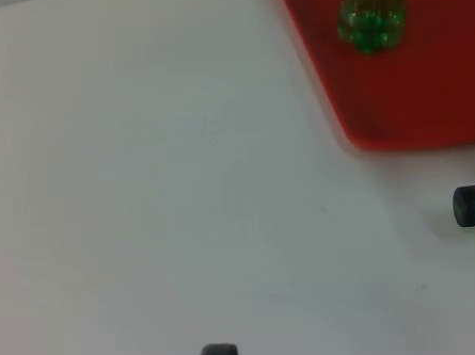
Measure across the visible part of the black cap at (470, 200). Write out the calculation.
Physical span ≈ 2.8 cm
Opposite edges: (469, 185), (473, 226)
Span in pixels = √((473 - 469)² + (226 - 185)²) = 41 px
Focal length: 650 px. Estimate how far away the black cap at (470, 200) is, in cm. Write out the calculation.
Depth = focal length · physical span / span in pixels = 650 · 2.8 / 41 = 44.4 cm
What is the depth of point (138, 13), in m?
0.688
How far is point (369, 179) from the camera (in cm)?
52.3
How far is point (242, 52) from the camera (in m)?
0.636
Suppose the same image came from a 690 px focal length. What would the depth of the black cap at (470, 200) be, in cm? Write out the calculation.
Depth = focal length · physical span / span in pixels = 690 · 2.8 / 41 = 47.1 cm
